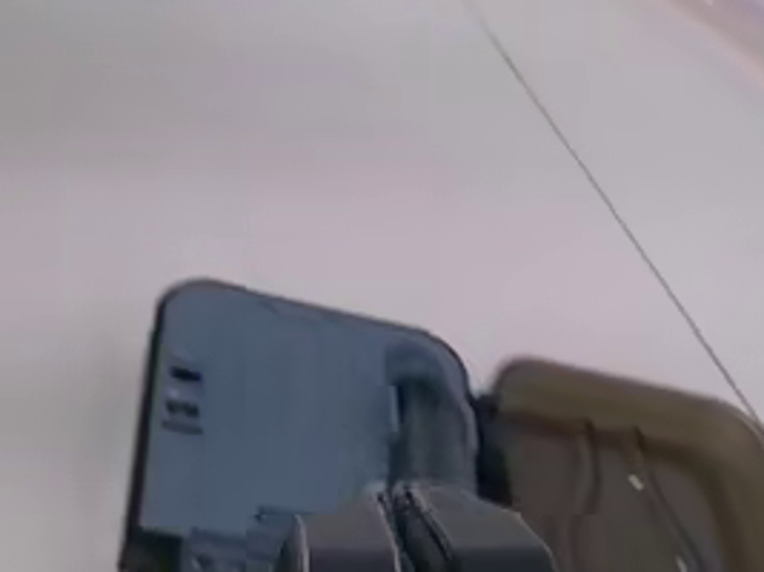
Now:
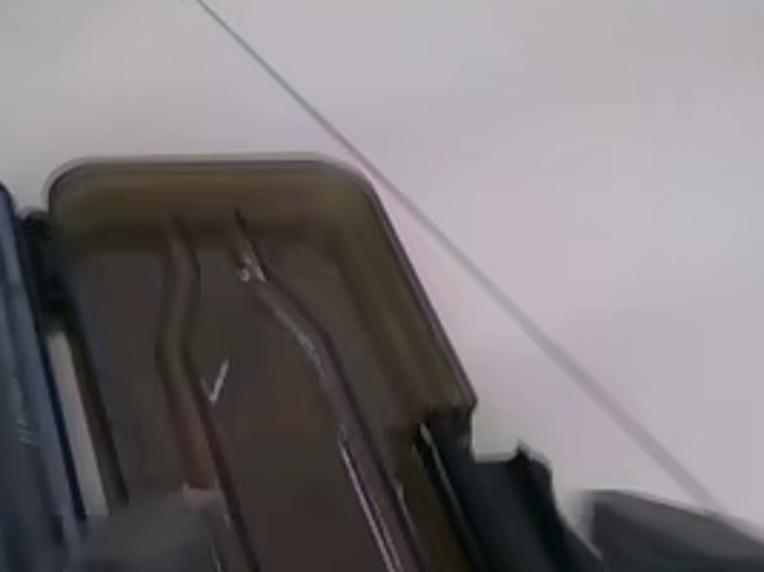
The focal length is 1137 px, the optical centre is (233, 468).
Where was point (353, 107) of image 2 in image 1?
[743, 363]
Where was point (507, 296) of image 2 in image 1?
out of view
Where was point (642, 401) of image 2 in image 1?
out of view
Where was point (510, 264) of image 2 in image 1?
out of view
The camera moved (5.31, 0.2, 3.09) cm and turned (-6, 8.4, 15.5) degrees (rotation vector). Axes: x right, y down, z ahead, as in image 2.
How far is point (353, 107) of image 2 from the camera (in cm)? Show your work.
Match in image 1: (743, 363)
Lens distortion: small
Corrected for the turn = (743, 363) rotated by (6, -8.4, -15.5) degrees = (504, 143)
Disparity in x = 504 − 353 = 151 px
Pixels from centre = 504 − 233 = 271 px
Depth = (focal length × move right − pixels from centre × move ahead) / disparity = (1137 × 5.31 − 271 × 3.09) / 151 = (6037.47 − 837.39) / 151 = 5200.08 / 151 = 34.4 cm
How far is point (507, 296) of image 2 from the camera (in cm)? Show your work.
Match in image 1: out of view, so can't triangulate
Depth by eye ≈ 29.7 cm
